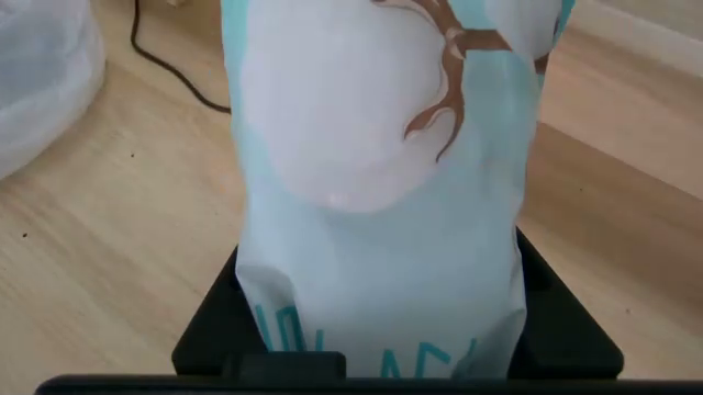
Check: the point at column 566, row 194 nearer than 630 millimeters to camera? Yep.
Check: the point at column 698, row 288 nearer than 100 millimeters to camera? Nope.
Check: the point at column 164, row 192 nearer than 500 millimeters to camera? Yep.
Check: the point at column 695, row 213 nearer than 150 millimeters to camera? Nope.
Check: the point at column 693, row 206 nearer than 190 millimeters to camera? Nope.
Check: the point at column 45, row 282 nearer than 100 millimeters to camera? Nope.
